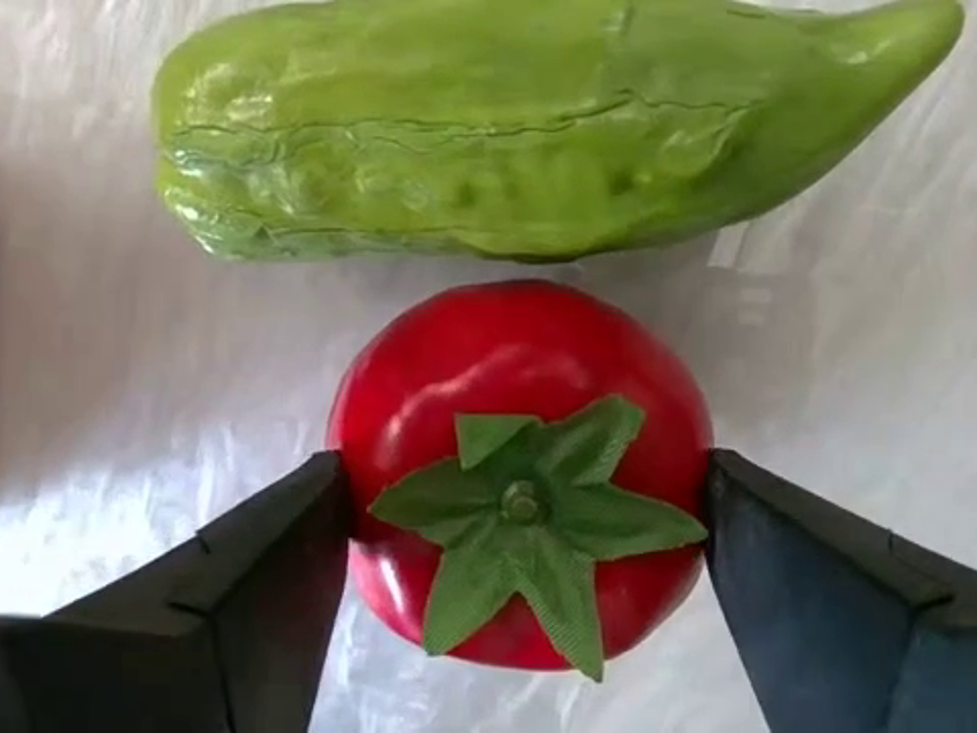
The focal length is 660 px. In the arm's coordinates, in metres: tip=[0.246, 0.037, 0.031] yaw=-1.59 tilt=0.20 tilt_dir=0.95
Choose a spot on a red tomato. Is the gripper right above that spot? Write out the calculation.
Red tomato: at (526, 448)
Spot straight below the gripper: (529, 486)
Error right in the picture ≈ 0.002 m
Error up in the picture ≈ 0.014 m
Picture right, in the arm's axes = (cos(yaw), sin(yaw)) = (cos(-1.59), sin(-1.59)) = (-0.019, -1.000)
Picture up, in the arm's axes = (-sin(yaw), cos(yaw)) = (1.000, -0.019)
Move = error right * picture right + error up * picture up = 0.002 * (-0.019, -1.000) + 0.014 * (1.000, -0.019) = (0.014, -0.002) m
Target = tip + move = (0.246, 0.037) + (0.014, -0.002) = (0.260, 0.035) m
Distance to move = sqrt(0.014^2 + (-0.002)^2) = 0.014 m
Lined up (within 0.02 m)? 0.014 < 0.02, so yes
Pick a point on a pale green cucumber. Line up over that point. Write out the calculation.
Pale green cucumber: at (526, 131)
Spot straight below the gripper: (529, 486)
Error right in the picture ≈ 0.000 m
Error up in the picture ≈ 0.055 m
Picture right, in the arm's axes = (cos(yaw), sin(yaw)) = (cos(-1.59), sin(-1.59)) = (-0.019, -1.000)
Picture up, in the arm's axes = (-sin(yaw), cos(yaw)) = (1.000, -0.019)
Move = error right * picture right + error up * picture up = 0.000 * (-0.019, -1.000) + 0.055 * (1.000, -0.019) = (0.055, -0.001) m
Target = tip + move = (0.246, 0.037) + (0.055, -0.001) = (0.301, 0.036) m
Distance to move = sqrt(0.055^2 + (-0.001)^2) = 0.055 m
Already lined up (within 0.02 m)? 0.055 >= 0.02, so no
